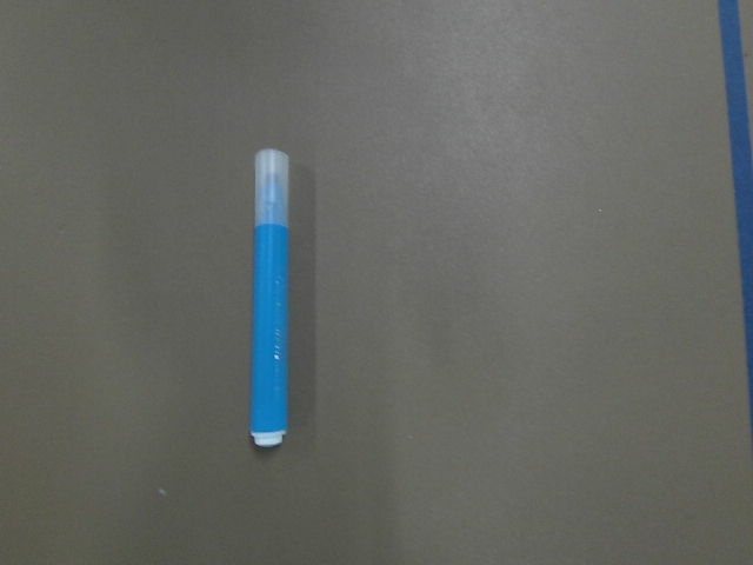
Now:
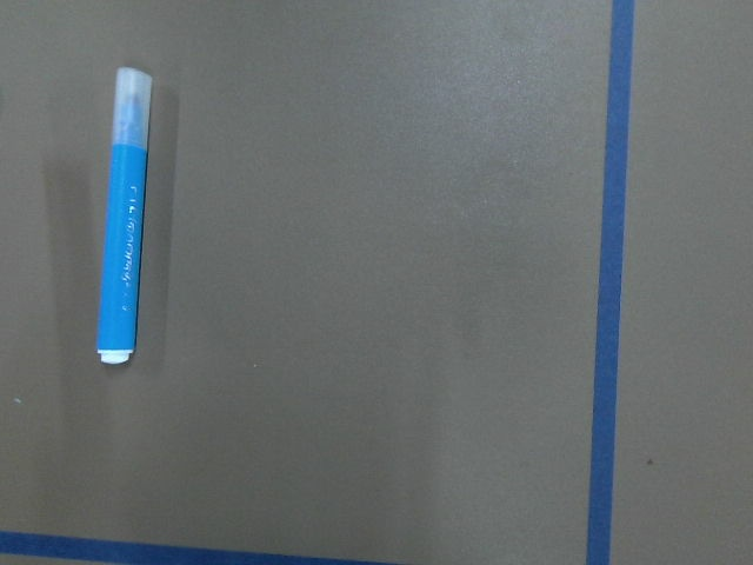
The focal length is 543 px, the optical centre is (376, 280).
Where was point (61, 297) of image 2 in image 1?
[205, 380]
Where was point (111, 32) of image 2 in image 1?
[242, 114]
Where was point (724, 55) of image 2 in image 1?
out of view
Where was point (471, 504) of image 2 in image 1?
out of view
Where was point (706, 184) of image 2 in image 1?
out of view
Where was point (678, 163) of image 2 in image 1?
out of view
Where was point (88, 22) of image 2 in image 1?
[219, 106]
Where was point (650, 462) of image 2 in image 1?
out of view
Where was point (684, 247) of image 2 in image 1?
out of view
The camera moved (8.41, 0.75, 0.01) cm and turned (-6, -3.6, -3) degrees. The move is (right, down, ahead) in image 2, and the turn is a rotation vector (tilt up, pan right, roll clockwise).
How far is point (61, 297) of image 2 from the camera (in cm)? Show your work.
In image 1: (205, 380)
Lens distortion: small
With the camera's turn undone = (205, 380) rotated by (6, 3.6, 3) degrees = (240, 313)
Parallax in x = 240 - 61 = 179 px
Pixels from centre = 240 - 376 = -136 px
Depth = (focal length × move right - pixels from centre × move ahead) / parallax = (543 × 8.41 - (-136) × 0.01) / 179 = (4566.63 - (-1.36)) / 179 = 4567.99 / 179 = 25.5 cm
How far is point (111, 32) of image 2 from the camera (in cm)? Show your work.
In image 1: (242, 114)
Lens distortion: small
With the camera's turn undone = (242, 114) rotated by (6, 3.6, 3) degrees = (284, 46)
Parallax in x = 284 - 111 = 173 px
Pixels from centre = 284 - 376 = -92 px
Depth = (focal length × move right - pixels from centre × move ahead) / parallax = (543 × 8.41 - (-92) × 0.01) / 173 = (4566.63 - (-0.92)) / 173 = 4567.55 / 173 = 26.4 cm
